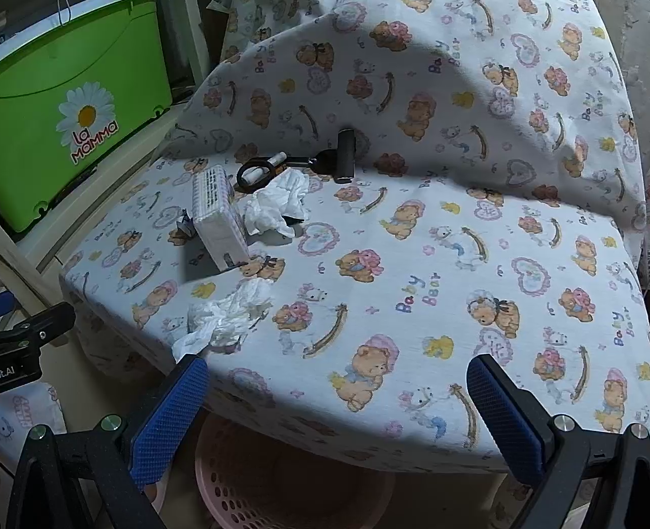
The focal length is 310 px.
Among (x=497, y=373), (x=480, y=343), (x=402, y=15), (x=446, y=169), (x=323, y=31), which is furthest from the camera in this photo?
(x=446, y=169)

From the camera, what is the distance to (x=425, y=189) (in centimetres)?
26.6

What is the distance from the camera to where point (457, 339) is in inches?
6.73

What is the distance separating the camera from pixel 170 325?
201mm

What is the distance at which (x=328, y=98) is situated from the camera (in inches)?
10.53

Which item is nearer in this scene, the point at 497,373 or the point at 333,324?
the point at 497,373

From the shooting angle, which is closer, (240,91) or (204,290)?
(204,290)

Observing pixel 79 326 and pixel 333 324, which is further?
pixel 79 326

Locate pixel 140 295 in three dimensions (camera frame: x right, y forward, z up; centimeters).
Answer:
(-15.4, 22.4, -2.6)

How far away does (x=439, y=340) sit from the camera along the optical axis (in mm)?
172

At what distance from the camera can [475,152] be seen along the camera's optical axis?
25.1 centimetres

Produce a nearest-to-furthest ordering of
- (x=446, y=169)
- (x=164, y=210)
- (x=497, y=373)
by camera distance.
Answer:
(x=497, y=373)
(x=446, y=169)
(x=164, y=210)

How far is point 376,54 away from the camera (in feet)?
0.714

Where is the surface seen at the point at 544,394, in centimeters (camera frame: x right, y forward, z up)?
(12.7, 13.6, -7.6)

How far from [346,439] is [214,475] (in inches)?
10.86

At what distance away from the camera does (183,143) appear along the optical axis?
0.352m

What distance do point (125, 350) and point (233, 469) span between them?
0.244 m

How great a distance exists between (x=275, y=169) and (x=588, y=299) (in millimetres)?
310

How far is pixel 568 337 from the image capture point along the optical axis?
0.155 metres

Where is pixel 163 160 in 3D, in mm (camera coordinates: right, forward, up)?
(-224, 368, 142)

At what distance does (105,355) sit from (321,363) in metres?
0.389

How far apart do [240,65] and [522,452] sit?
1.171 ft

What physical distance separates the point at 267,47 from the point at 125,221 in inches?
9.53
